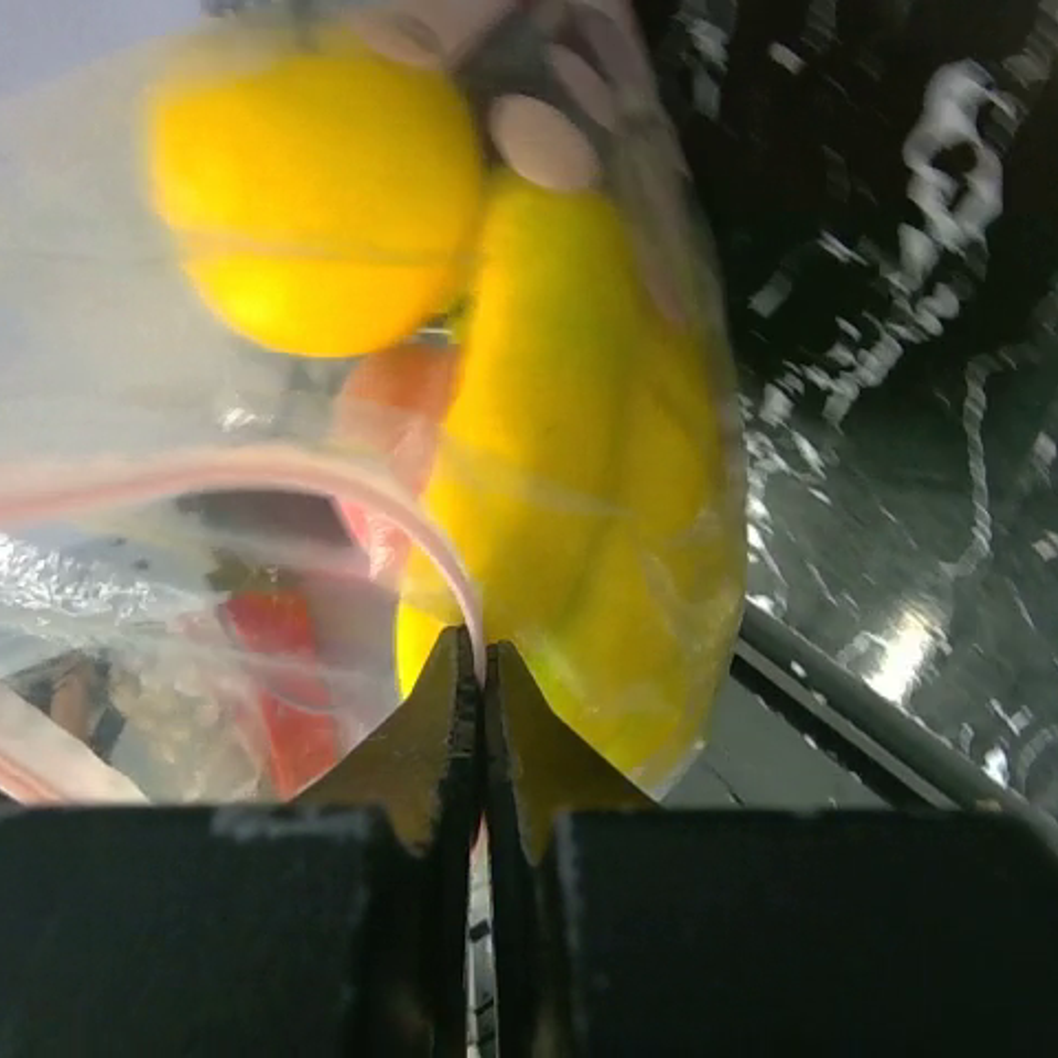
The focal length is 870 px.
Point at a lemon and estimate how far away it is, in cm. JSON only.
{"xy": [314, 175], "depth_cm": 19.1}
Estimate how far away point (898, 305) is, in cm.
25.7
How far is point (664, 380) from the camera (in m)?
0.198
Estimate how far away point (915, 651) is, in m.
0.300
